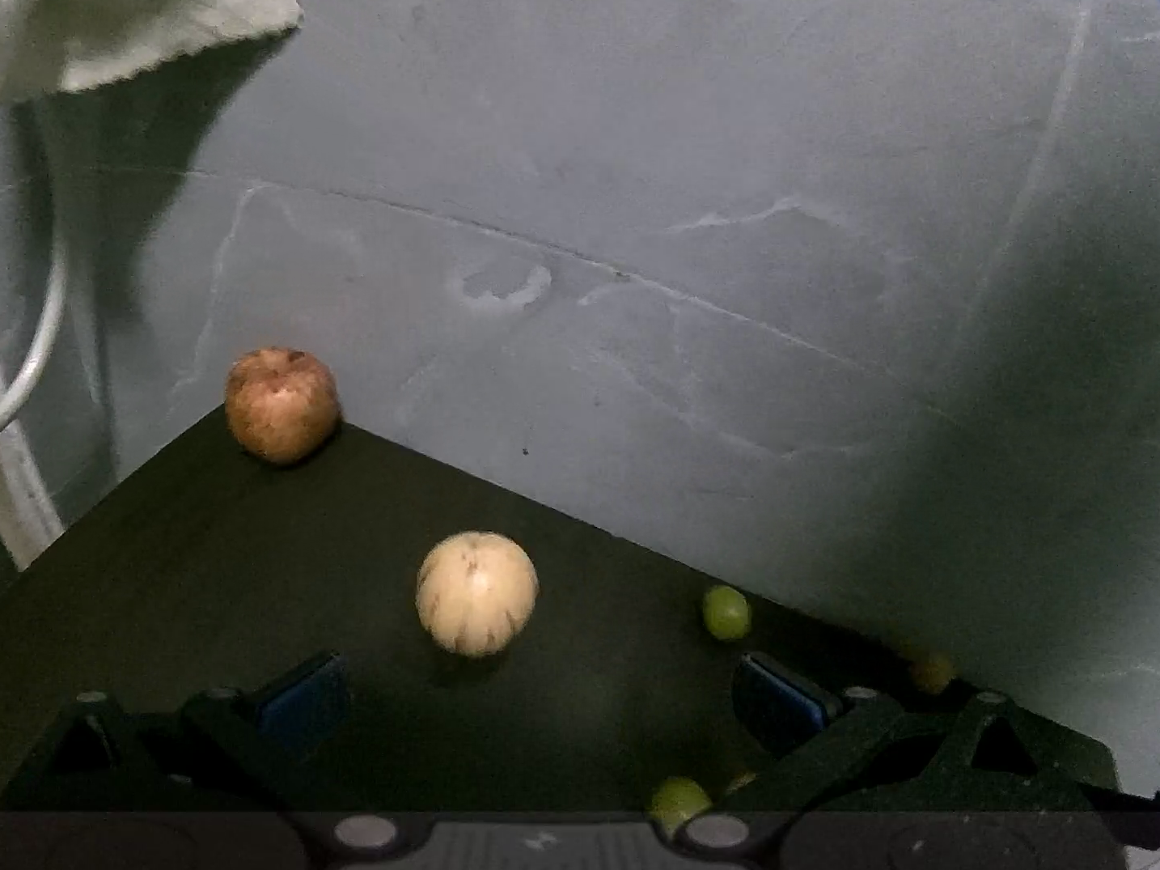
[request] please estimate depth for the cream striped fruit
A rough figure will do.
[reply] That's 23 cm.
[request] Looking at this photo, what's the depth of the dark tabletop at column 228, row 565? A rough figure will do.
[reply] Close to 26 cm.
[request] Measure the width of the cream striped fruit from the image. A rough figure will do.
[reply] Approximately 5 cm.
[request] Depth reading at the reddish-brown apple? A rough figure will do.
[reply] About 28 cm.
